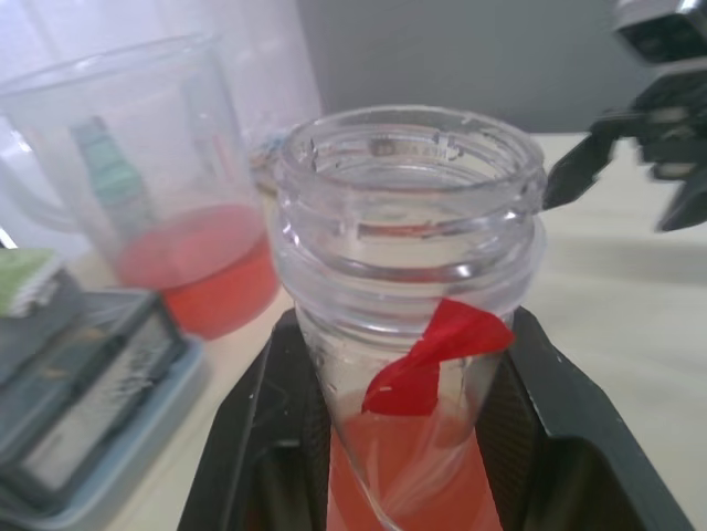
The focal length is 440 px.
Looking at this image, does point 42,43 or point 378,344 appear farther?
point 42,43

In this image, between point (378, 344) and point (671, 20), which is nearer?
point (378, 344)

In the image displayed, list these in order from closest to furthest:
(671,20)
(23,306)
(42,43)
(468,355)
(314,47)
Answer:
(468,355) < (671,20) < (23,306) < (42,43) < (314,47)

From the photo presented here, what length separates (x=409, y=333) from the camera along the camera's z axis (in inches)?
2.39

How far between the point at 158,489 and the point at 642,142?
0.405 metres

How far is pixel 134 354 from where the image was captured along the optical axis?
0.341m

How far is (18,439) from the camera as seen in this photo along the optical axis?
26.2cm

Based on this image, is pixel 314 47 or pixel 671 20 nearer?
pixel 671 20

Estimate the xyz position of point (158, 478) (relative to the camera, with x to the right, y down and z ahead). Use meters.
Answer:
(-0.144, 0.158, 0.324)

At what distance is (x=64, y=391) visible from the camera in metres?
0.289

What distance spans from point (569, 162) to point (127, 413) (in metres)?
0.366

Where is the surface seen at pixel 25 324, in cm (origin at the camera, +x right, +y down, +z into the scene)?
(-23.6, 4.2, 31.3)

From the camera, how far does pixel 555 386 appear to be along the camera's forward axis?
0.061 metres

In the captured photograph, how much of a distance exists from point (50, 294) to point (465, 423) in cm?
36.4

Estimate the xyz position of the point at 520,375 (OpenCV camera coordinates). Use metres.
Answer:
(0.024, 0.015, 0.061)

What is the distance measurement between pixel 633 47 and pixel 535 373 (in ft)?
0.916

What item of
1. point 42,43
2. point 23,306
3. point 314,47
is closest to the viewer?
point 23,306

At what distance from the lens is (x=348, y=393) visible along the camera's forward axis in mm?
67

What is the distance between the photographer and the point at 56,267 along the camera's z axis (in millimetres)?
338

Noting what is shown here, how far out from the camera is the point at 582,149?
285 millimetres

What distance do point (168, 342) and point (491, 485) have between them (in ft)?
1.166

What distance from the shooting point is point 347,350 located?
65mm
